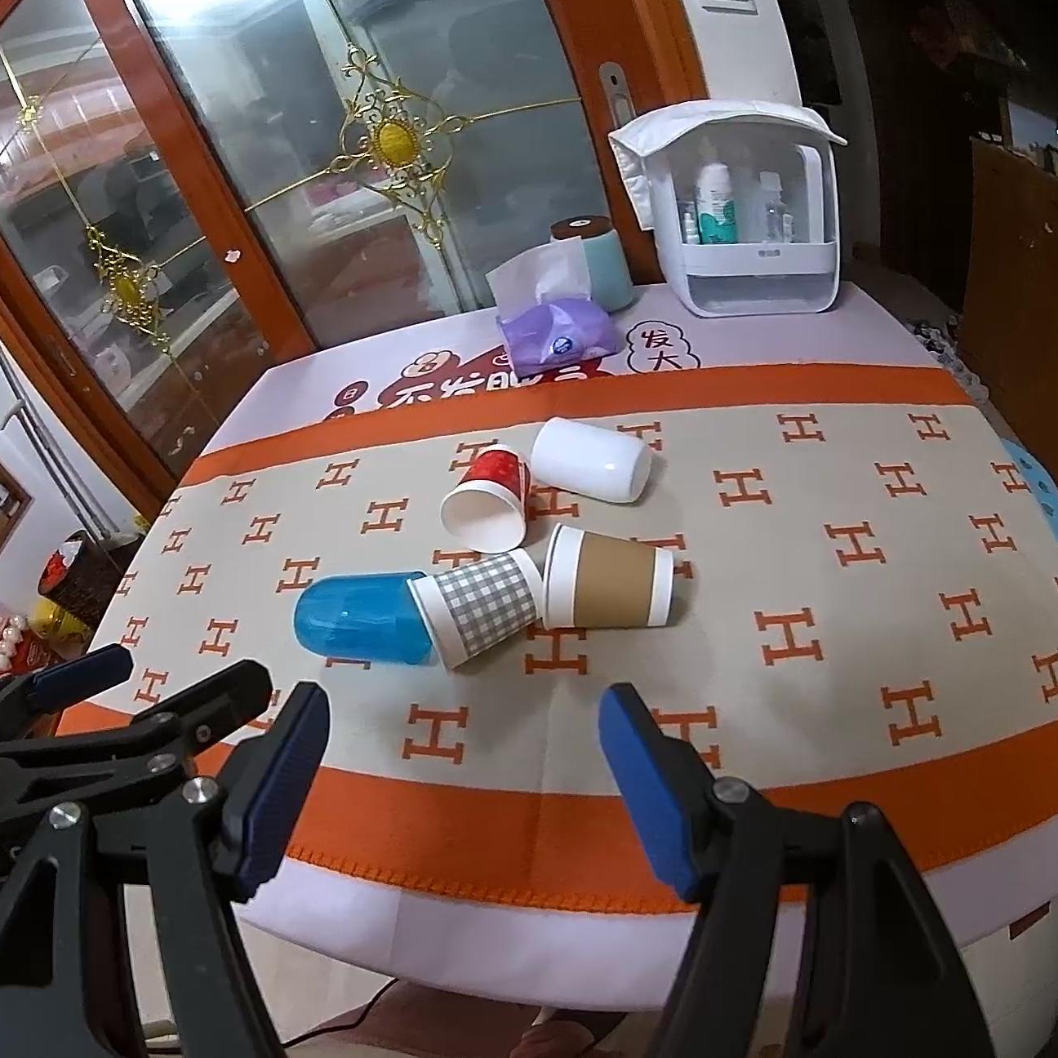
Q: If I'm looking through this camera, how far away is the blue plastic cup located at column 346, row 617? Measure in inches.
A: ~14.4 in
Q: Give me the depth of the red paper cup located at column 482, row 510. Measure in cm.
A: ~41.4 cm
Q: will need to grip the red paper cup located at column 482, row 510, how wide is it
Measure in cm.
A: ~6.3 cm
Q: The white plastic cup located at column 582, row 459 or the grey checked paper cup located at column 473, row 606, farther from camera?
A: the white plastic cup
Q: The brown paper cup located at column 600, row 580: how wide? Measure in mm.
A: ~84 mm
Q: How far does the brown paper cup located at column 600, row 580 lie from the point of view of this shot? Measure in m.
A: ~0.316 m
